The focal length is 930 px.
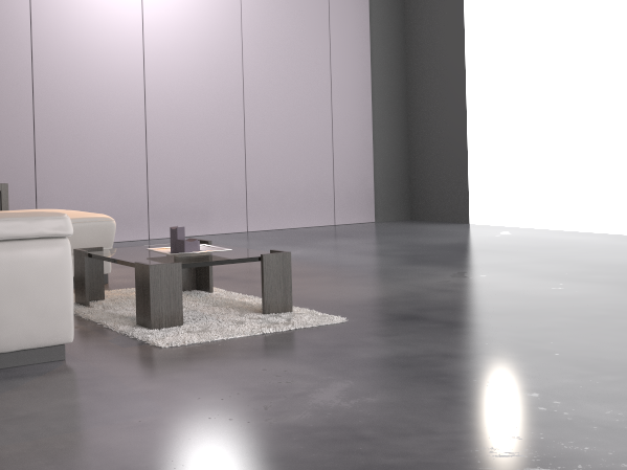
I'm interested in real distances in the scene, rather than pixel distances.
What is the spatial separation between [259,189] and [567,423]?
20.7 ft

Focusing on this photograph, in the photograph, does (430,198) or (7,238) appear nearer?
(7,238)

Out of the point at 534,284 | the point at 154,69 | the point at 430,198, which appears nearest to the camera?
the point at 534,284

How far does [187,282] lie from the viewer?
4.90 meters

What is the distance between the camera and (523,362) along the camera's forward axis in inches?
127

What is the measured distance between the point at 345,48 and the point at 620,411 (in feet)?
22.7

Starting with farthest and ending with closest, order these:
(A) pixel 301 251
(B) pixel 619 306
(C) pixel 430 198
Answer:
(C) pixel 430 198
(A) pixel 301 251
(B) pixel 619 306

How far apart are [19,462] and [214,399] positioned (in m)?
0.69

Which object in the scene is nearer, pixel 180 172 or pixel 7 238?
pixel 7 238

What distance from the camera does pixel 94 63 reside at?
766 centimetres

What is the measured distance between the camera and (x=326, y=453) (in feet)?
7.53

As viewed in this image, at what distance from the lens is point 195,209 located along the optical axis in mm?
8296

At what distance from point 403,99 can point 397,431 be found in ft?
24.4

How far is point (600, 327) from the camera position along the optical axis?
383 centimetres

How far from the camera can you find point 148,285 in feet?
12.5

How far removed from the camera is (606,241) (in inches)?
281

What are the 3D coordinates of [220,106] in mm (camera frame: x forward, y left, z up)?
(8375, 849, 1175)

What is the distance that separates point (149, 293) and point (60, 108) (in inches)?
164

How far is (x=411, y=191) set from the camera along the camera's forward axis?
9694mm

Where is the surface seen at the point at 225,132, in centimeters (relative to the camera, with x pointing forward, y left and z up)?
(843, 80, 94)

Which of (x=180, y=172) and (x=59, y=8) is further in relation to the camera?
(x=180, y=172)

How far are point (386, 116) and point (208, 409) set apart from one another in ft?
23.3

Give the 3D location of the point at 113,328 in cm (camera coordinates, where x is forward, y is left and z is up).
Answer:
(392, 85, -40)
